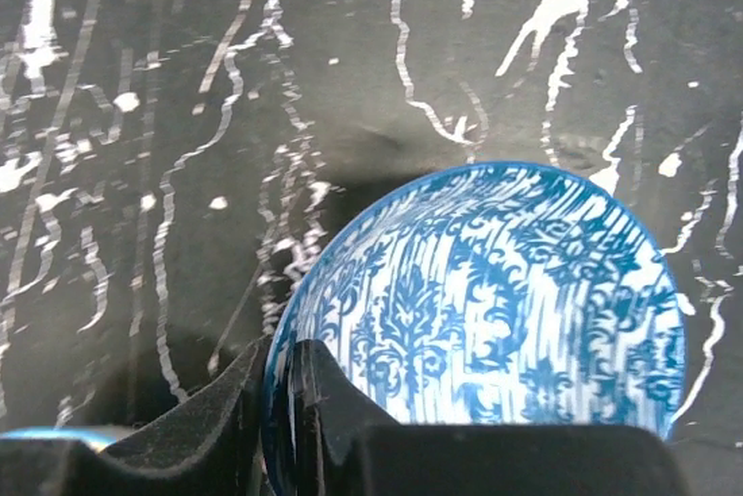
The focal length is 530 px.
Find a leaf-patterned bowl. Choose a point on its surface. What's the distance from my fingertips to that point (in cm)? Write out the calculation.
Where the fingertips would meet: pixel (282, 350), depth ≈ 14.9 cm
Leaf-patterned bowl: pixel (497, 292), depth ≈ 16.9 cm
Forward = object depth − fingertip depth = 16.9 − 14.9 = 2.0 cm
Right of the fingertips ≈ 6.7 cm
Down from the fingertips ≈ -1.6 cm
Distance = √(forward² + right² + down²) = √(2.0² + 6.7² + (-1.6)²) = 7.2 cm
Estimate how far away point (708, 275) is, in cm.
18.2
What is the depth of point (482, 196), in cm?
14.3
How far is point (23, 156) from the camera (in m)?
0.20
